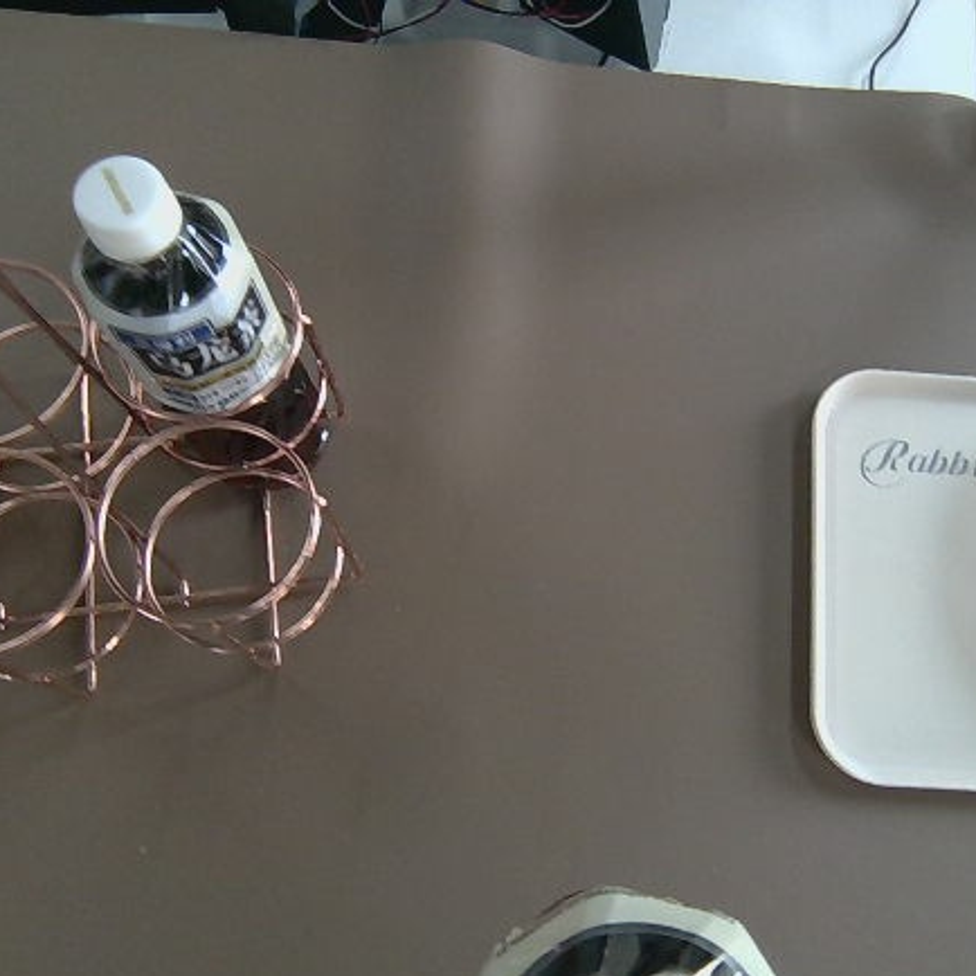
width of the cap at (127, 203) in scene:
3.0cm
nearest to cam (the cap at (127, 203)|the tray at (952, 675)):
the cap
